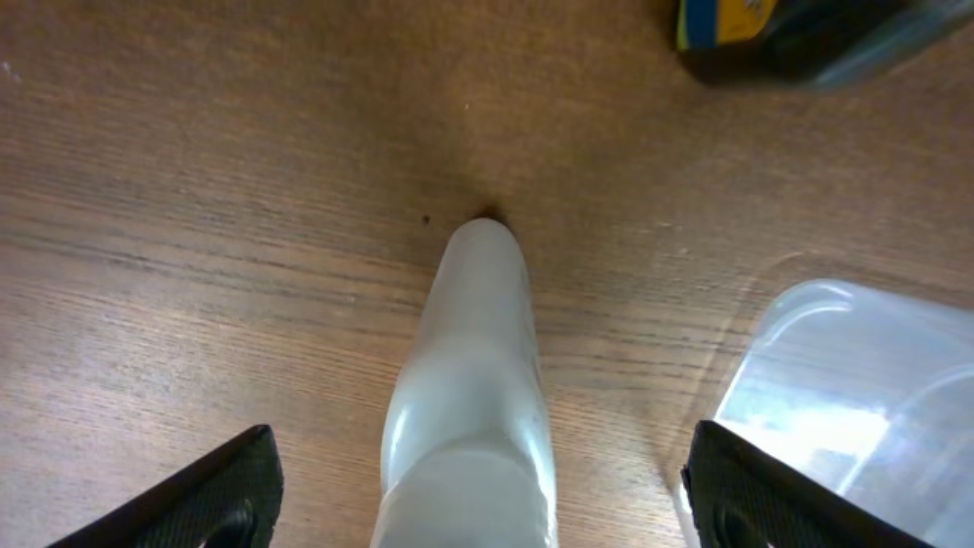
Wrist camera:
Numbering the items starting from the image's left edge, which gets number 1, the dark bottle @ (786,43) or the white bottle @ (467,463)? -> The white bottle
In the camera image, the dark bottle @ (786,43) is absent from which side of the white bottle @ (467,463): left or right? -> Left
